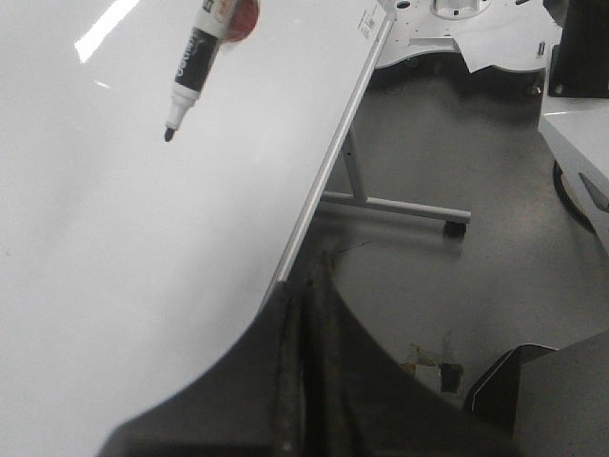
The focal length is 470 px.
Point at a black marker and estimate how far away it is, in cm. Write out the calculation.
Position in the image: (183, 94)
Edges: (180, 63), (207, 73)
Apparent size = √((207 − 180)² + (73 − 63)²) = 29 px
Real size ≈ 1.3 cm
Depth = focal length × real size ÷ apparent size = 470 × 1.3 ÷ 29 = 21.1 cm
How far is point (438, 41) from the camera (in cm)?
176.8
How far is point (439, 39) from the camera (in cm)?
176.6
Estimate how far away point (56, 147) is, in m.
0.389
